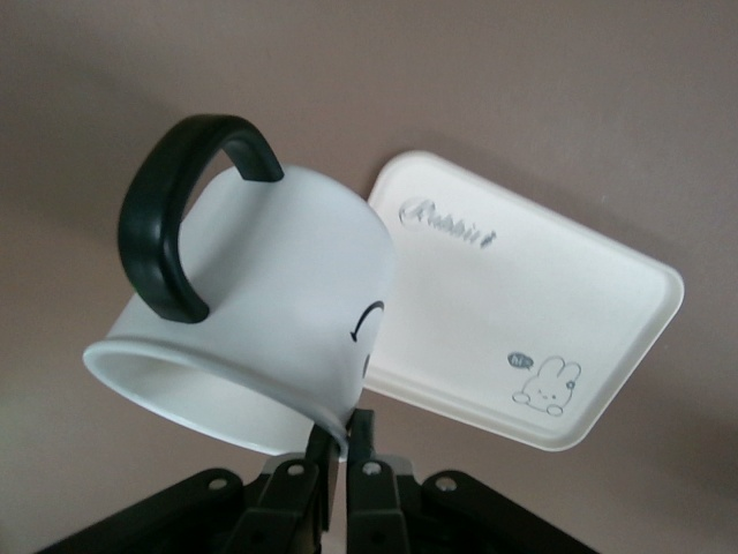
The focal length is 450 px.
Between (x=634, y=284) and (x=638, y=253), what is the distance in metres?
0.030

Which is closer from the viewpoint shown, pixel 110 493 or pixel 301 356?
pixel 301 356

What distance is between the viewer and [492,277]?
1.323ft

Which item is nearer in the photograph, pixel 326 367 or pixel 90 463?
pixel 326 367

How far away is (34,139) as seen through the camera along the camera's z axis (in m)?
0.352

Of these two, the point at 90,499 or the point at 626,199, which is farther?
the point at 90,499

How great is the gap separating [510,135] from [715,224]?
209 mm

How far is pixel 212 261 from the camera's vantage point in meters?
0.134

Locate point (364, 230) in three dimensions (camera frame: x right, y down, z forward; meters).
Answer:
(-0.003, -0.018, 0.157)

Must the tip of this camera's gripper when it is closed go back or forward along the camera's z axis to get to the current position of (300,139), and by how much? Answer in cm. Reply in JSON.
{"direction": "forward", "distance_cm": 19.5}

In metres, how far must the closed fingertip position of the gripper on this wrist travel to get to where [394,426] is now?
0.310

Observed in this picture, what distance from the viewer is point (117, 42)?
0.330 meters

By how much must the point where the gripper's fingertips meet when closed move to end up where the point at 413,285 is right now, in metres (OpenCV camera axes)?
(0.047, -0.059, 0.238)

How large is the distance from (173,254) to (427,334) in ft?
1.099

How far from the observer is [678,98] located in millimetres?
357

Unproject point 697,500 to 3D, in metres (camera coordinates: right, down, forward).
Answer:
(0.376, 0.253, 0.514)

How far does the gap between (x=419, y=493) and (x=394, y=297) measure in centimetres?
29.4

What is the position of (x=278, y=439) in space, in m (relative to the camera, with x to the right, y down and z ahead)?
(-0.037, 0.061, 0.174)

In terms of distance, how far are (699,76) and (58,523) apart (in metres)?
0.761

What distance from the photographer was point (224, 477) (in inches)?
4.40

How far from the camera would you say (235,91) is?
0.345 metres

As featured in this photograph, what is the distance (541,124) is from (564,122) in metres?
0.019

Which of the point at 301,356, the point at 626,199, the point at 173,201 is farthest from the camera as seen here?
the point at 626,199

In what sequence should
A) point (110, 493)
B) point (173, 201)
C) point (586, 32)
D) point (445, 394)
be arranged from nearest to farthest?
point (173, 201)
point (586, 32)
point (445, 394)
point (110, 493)

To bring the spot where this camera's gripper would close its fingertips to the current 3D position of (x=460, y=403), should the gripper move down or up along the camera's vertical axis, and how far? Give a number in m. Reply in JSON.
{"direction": "down", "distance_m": 0.060}

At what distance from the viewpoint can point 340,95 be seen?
0.349 m

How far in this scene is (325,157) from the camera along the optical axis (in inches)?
14.37
